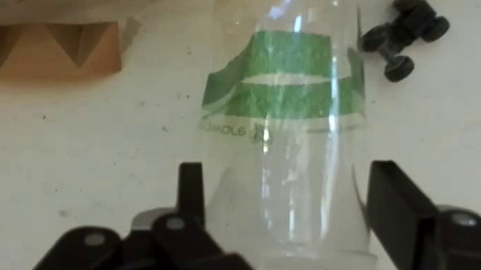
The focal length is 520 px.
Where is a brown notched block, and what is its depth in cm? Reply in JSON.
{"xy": [38, 49], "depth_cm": 21.0}
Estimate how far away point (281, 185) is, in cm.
18.6
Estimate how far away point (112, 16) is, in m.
0.231
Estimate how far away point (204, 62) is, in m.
0.238
